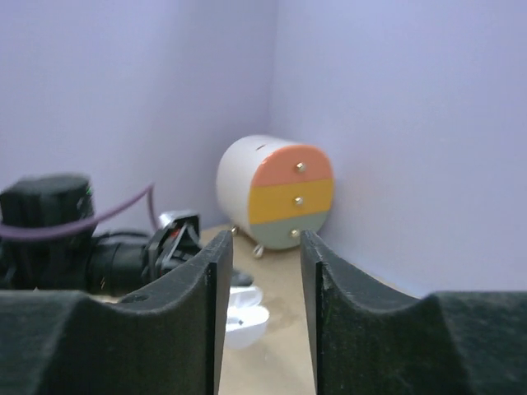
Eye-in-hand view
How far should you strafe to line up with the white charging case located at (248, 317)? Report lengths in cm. left 1.7 cm
